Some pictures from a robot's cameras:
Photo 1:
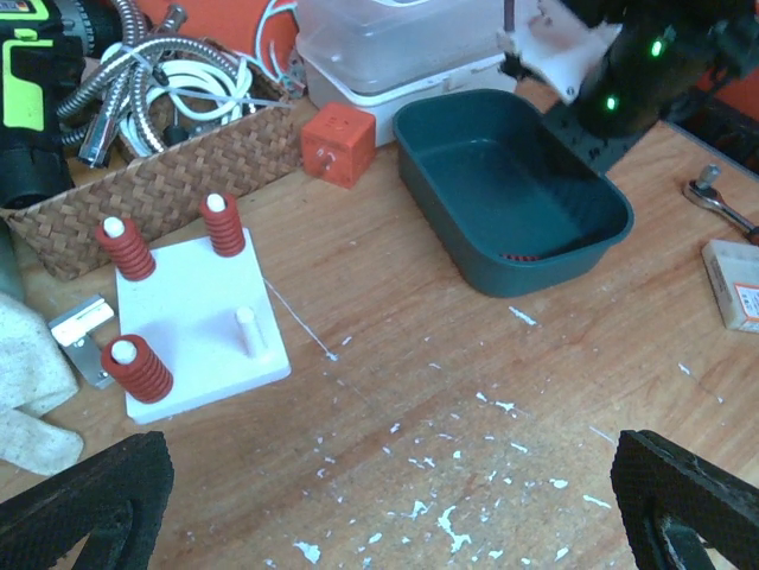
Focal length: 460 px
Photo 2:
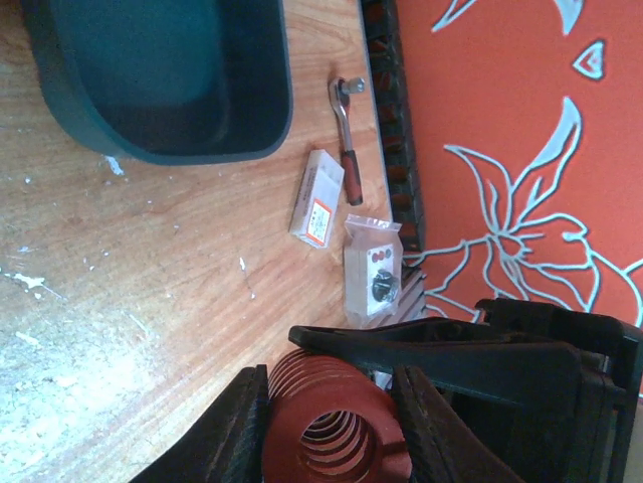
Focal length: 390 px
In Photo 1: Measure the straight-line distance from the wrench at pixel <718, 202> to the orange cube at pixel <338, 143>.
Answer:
415 mm
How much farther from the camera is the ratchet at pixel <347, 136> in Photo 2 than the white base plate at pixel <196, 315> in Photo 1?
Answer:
89 mm
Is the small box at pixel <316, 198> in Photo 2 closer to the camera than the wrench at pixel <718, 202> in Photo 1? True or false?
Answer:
true
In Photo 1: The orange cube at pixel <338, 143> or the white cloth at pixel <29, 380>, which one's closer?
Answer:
the white cloth
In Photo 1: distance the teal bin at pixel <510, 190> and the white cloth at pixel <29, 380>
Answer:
468 mm
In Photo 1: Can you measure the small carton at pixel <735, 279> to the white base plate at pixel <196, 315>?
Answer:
488 mm
